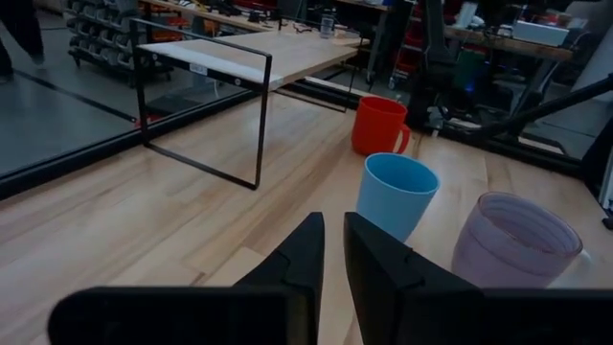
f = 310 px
The blue cup at pixel (395, 195) — depth in feet? Reply in plain English.
1.0 ft from the camera.

Camera-to-spot at (60, 112) range in feet? Reply in plain English.
Around 7.4 ft.

In this picture, how far from the camera is the spot at (238, 94) in feet? Reply in plain English.
Its depth is about 2.3 ft.

What's the spatial distance between the spot at (73, 118) and the spot at (60, 112) in feet? Reply in plain English.
My estimate is 0.4 ft.

How far is the spot at (73, 118) from me, looking through this camera in feet? Reply in plain English.
7.3 ft from the camera.

Find the distance between the spot at (306, 190) and the camera. Measure in feet. Reply in plain English.
Somewhere near 1.4 ft.

